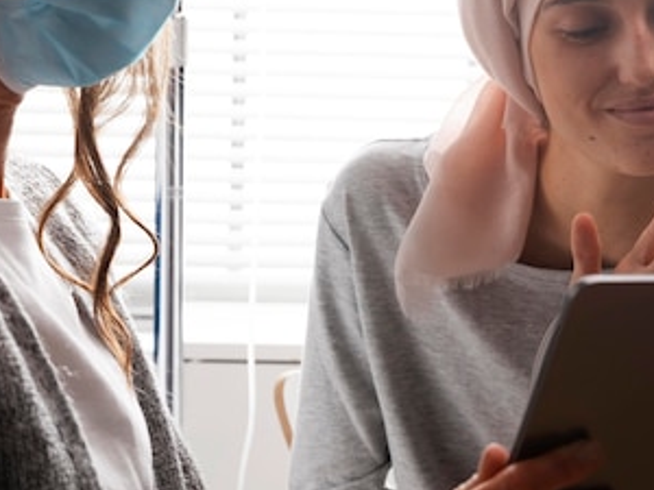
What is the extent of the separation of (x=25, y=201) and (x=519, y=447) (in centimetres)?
51

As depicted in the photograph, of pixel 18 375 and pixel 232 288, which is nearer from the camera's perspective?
pixel 18 375

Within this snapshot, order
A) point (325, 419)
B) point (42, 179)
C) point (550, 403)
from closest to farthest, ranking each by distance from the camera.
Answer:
1. point (550, 403)
2. point (42, 179)
3. point (325, 419)

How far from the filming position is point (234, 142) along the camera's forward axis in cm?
299

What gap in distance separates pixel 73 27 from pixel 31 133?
1754 mm

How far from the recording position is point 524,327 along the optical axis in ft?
5.25

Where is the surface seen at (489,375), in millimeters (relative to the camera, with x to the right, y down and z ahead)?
(161, 130, 1616)

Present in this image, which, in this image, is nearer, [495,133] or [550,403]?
[550,403]

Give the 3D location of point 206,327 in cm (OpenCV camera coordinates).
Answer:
(-20, 14, 275)

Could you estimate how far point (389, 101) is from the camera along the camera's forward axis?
9.78ft

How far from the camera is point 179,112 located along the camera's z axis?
1.78 metres

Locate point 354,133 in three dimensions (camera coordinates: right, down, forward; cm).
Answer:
(5, -20, 298)

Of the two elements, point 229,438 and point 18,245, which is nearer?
point 18,245

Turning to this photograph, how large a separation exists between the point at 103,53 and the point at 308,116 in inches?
68.1

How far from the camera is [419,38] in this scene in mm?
2984

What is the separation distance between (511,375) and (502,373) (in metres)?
0.01

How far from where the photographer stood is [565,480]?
1.04m

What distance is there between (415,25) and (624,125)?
1.53 m

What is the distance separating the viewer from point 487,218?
159cm

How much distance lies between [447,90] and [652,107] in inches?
60.1

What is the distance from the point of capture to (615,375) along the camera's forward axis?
1041 mm

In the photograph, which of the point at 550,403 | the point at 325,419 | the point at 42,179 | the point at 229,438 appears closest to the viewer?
the point at 550,403

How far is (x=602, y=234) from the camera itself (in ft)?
5.12
